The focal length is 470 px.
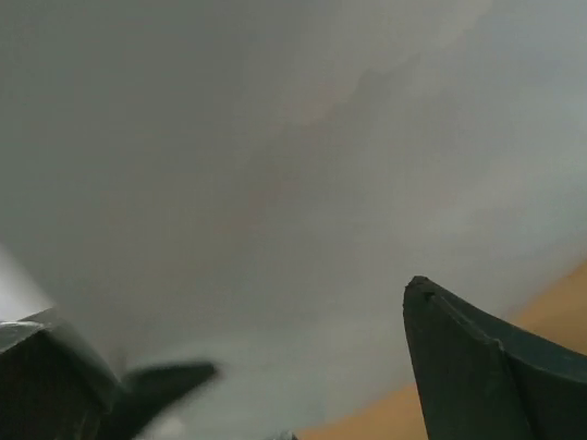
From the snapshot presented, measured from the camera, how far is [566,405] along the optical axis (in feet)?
0.206

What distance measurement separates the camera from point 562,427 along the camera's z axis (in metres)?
0.063

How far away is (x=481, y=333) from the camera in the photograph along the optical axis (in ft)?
0.306

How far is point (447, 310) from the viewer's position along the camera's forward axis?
0.360 ft

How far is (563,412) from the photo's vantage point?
6.3 cm

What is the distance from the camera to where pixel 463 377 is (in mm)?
99

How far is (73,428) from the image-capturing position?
103 mm

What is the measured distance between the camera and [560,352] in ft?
0.282

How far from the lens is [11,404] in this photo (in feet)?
0.262
